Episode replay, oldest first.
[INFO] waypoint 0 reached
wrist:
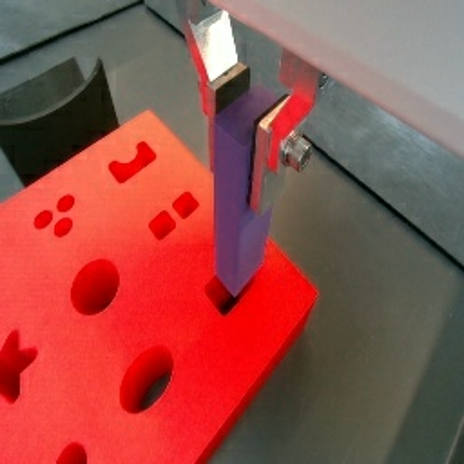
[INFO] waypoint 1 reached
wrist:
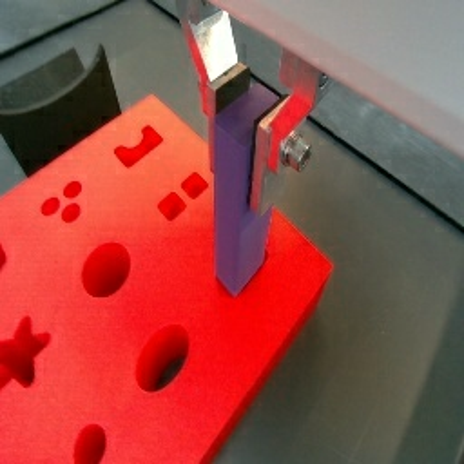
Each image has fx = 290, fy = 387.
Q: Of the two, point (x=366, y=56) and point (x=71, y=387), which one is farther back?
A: point (x=71, y=387)
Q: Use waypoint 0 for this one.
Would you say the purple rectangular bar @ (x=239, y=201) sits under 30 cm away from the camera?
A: yes
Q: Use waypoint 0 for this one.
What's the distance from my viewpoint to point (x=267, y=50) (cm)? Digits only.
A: 38.9
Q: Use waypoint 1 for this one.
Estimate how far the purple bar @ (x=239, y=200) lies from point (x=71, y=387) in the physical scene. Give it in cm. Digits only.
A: 13.4
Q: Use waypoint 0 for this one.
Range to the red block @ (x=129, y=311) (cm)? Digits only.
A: 20.2
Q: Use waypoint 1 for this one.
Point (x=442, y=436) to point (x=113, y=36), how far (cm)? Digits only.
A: 54.9
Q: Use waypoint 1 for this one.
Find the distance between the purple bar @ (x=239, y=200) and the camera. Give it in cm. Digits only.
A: 14.0
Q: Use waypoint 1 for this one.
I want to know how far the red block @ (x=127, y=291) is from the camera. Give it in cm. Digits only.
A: 19.9
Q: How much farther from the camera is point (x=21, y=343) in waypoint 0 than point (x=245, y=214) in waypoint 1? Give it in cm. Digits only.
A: 4.0
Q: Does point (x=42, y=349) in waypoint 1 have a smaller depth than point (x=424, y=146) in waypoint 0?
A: yes
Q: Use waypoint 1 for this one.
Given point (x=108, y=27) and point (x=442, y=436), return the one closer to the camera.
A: point (x=442, y=436)
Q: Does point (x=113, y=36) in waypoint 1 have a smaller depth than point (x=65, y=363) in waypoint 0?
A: no
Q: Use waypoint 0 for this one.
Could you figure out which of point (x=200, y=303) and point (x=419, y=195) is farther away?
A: point (x=419, y=195)
